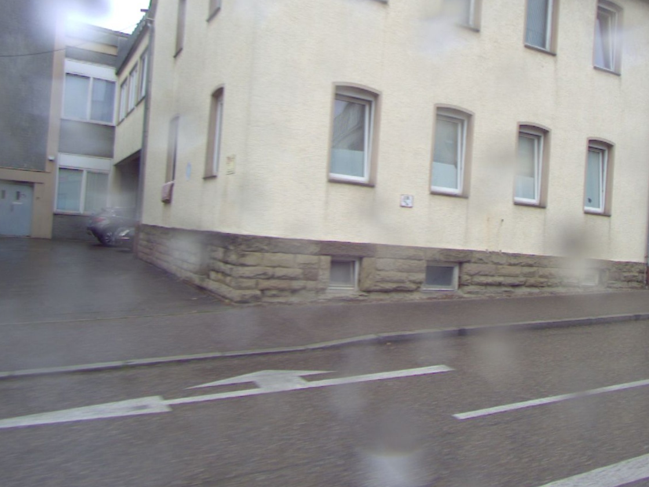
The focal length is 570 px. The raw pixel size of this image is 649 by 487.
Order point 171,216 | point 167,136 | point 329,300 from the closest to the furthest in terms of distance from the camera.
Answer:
1. point 329,300
2. point 171,216
3. point 167,136

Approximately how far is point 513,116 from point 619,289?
4509 millimetres

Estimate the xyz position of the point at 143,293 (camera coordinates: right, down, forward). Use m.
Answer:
(-3.00, 0.79, 9.70)

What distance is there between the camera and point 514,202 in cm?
1137

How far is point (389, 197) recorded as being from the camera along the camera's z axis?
396 inches

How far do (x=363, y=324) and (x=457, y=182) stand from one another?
3275 mm

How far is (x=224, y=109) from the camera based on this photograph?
965 cm

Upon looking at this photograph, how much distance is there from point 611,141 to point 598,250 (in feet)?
7.89

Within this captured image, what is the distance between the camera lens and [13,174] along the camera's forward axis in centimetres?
2354

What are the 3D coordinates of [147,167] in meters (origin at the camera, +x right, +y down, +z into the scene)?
(-4.94, -2.06, 16.22)

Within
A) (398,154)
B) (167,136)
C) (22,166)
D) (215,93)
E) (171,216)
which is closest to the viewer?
(398,154)

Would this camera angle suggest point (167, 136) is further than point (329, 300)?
Yes

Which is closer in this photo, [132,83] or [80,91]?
[132,83]

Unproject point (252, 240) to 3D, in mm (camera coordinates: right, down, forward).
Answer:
(-1113, -38, 8951)

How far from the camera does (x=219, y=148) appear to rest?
979 cm

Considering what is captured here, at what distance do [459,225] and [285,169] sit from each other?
12.1 ft

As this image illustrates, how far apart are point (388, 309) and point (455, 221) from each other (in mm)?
2180

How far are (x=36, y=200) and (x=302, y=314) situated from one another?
18765 millimetres

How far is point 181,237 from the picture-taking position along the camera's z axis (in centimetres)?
1191

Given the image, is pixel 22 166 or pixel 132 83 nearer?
pixel 132 83

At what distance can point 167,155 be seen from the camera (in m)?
14.5

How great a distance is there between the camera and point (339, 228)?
9656mm

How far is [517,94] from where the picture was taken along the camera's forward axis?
11.3m
